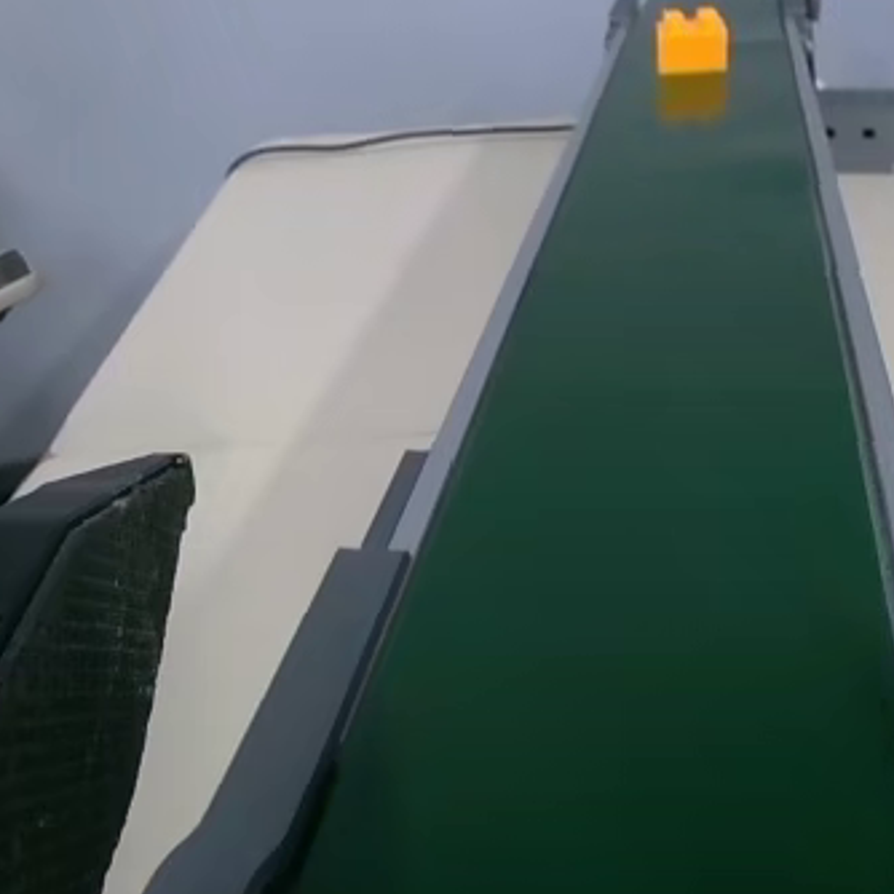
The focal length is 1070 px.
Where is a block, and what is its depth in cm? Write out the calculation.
Location: (694, 44)
Edges: (657, 40), (726, 40)
Span in pixels = 726 - 657 = 69 px
True span ≈ 3.0 cm
Depth = focal length · true span / span in pixels = 1070 · 3.0 / 69 = 46.5 cm
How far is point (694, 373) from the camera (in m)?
0.221
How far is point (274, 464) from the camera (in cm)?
37.2
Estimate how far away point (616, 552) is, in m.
0.170
